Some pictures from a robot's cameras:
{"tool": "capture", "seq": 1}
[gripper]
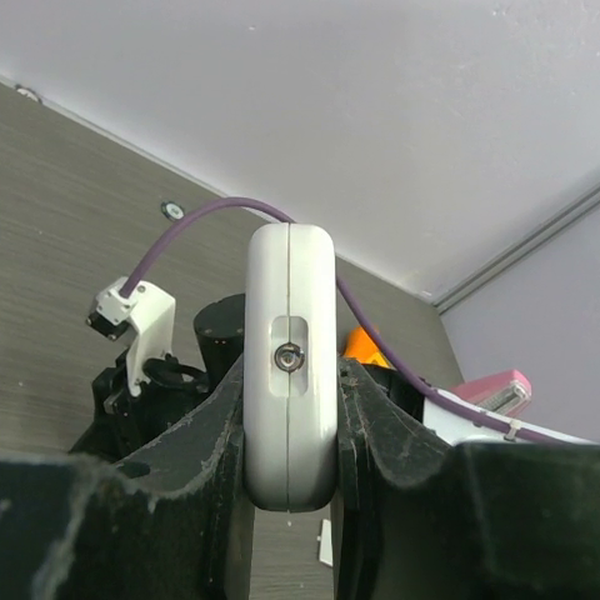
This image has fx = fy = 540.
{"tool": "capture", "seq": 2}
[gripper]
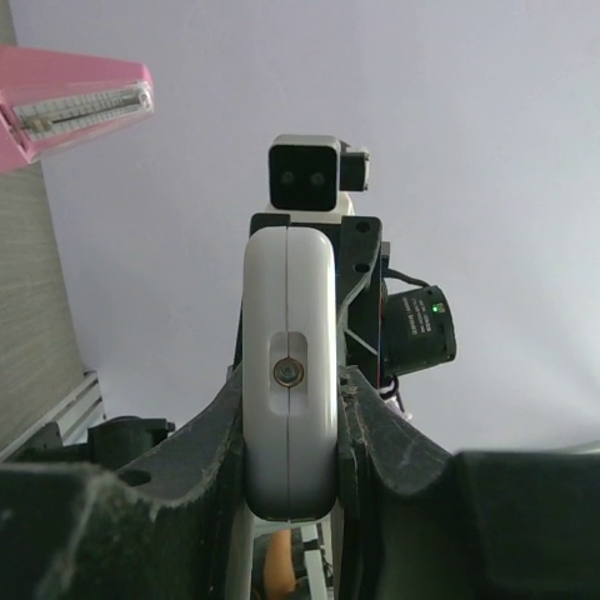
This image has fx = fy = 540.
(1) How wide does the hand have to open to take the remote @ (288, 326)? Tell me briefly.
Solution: Probably around 1.7 cm.
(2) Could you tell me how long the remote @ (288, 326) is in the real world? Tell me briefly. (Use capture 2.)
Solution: Best guess, 5.3 cm.
